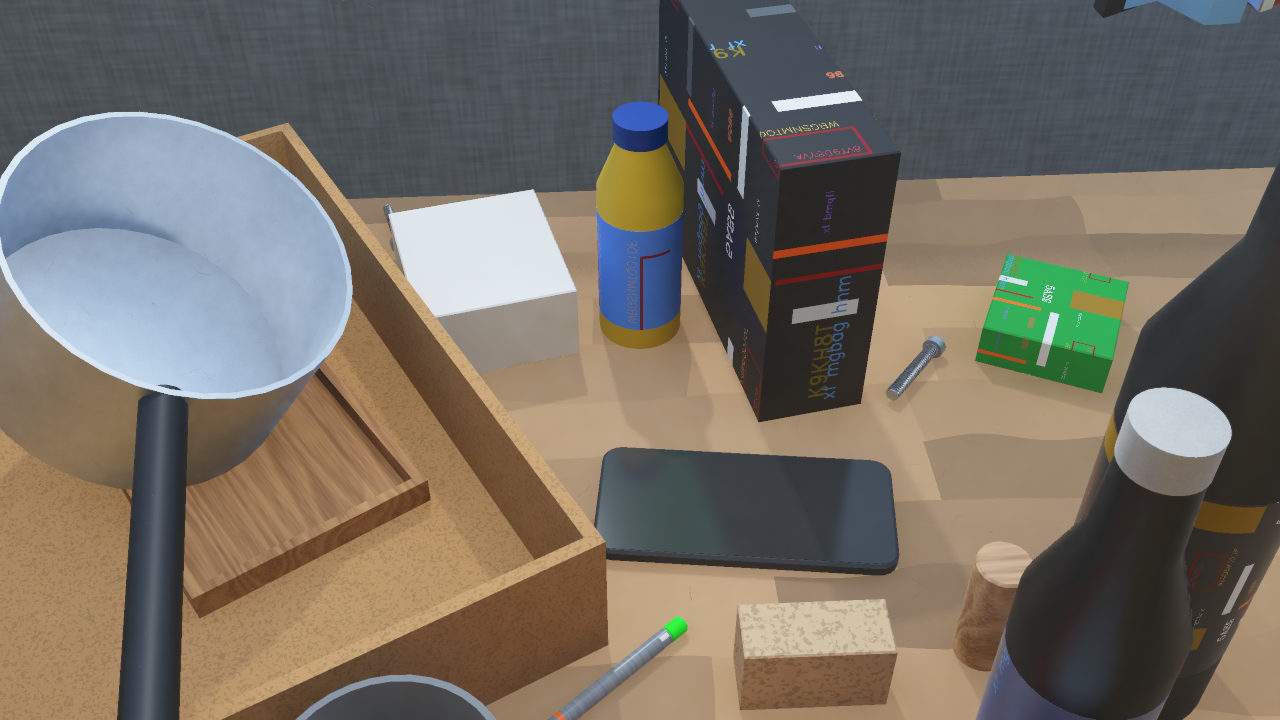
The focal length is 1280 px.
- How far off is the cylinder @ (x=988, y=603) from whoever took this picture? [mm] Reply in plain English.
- About 562 mm from the camera.
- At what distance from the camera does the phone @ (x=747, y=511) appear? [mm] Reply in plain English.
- Approximately 656 mm.
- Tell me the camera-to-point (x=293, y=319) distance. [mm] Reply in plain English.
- Around 714 mm.
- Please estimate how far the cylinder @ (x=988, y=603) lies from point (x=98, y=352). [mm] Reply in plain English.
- Around 461 mm, point to point.
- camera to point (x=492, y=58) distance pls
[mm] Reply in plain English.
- About 1067 mm from the camera.
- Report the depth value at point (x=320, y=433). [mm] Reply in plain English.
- It's about 700 mm away.
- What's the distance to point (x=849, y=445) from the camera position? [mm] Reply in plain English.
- The depth is 702 mm.
